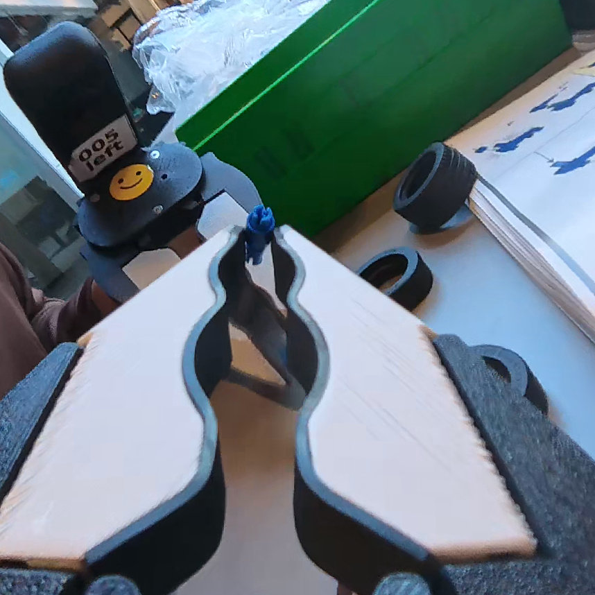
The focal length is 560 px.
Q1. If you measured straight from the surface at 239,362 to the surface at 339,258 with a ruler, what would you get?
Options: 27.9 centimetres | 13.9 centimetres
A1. 13.9 centimetres

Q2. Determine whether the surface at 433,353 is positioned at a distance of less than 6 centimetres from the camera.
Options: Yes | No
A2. No

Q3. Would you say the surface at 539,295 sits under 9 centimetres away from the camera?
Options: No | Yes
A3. No

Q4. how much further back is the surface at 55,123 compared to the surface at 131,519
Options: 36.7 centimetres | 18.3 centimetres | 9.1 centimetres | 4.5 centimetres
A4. 18.3 centimetres

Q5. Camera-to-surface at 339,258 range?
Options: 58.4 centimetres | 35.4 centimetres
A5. 35.4 centimetres

